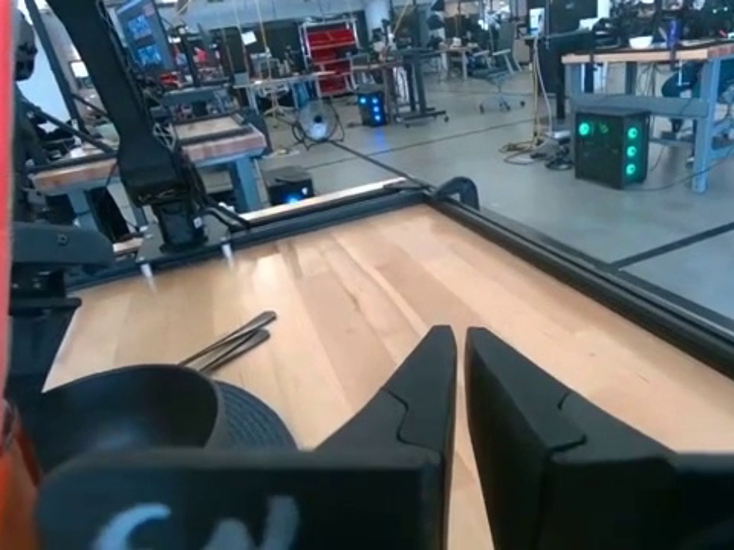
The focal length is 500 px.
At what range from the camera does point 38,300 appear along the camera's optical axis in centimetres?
28.5

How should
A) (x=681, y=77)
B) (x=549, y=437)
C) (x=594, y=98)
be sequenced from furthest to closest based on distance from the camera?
(x=594, y=98) → (x=681, y=77) → (x=549, y=437)

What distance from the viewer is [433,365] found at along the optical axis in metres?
0.081

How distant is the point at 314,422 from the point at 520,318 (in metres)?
0.206

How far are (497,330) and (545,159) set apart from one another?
342.1 centimetres

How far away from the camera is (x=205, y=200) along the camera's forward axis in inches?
28.63

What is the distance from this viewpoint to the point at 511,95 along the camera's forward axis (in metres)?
4.883

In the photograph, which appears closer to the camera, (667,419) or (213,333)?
(667,419)

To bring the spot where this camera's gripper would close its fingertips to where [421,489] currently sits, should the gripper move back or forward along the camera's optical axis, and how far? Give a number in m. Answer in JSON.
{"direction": "back", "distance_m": 0.074}

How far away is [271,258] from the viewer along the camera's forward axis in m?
0.691

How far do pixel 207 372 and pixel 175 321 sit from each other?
0.435 feet

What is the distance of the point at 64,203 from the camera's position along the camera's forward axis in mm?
1989

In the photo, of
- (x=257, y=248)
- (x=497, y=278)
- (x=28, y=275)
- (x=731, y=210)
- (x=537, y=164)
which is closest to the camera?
(x=28, y=275)

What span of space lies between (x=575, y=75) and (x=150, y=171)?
11.474 ft

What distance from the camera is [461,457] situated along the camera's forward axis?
0.310 m

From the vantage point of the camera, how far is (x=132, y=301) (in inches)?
25.30

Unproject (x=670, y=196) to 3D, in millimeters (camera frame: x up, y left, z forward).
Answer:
(444, -1712, 2620)

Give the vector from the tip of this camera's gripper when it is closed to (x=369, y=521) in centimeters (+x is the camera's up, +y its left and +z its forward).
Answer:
(0.0, 2.1, -7.3)

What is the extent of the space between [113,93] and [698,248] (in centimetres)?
229.3

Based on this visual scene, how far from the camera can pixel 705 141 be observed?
252.9cm

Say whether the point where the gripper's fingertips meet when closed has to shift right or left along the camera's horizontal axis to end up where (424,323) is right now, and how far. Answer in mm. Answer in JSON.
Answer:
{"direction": "right", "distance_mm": 35}

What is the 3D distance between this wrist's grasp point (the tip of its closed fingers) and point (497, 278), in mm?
434

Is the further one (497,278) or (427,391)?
(497,278)

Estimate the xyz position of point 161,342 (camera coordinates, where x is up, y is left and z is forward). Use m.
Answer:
(-0.070, 0.208, 0.528)

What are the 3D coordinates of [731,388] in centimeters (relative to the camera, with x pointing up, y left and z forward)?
(-7.8, -24.8, 31.3)

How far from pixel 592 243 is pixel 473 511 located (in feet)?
7.404

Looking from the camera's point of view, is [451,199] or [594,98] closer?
[451,199]
